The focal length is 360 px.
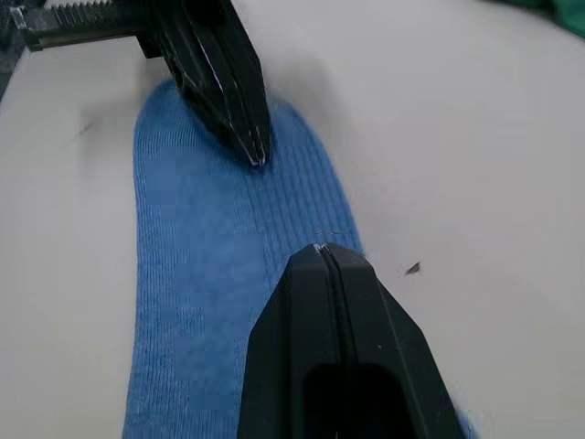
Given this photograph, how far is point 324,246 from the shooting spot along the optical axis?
0.294 feet

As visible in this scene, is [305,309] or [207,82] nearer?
[305,309]

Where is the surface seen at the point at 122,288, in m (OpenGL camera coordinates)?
(-0.055, -0.023, -0.115)

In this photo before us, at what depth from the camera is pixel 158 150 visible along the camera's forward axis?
0.480 ft

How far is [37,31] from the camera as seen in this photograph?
0.429 ft

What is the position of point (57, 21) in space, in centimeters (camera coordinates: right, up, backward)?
(-8.9, 7.4, -13.3)

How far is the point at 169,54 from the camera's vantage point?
0.140m

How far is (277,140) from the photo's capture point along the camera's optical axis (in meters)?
0.151

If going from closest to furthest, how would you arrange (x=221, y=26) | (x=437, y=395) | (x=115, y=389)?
(x=437, y=395) → (x=115, y=389) → (x=221, y=26)

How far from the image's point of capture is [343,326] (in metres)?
0.063

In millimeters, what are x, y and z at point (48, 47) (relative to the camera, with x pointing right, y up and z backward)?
(-93, 65, -136)

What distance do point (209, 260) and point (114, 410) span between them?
4.8 centimetres

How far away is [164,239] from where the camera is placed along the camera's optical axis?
0.405ft

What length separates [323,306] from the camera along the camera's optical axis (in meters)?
0.065

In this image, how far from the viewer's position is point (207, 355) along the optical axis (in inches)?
4.01

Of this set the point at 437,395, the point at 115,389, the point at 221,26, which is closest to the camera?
the point at 437,395

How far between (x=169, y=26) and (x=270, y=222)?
84 millimetres

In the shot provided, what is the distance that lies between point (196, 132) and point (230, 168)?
0.079ft

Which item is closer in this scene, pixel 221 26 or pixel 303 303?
pixel 303 303

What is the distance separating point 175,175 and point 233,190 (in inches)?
0.97

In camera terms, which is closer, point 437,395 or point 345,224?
point 437,395
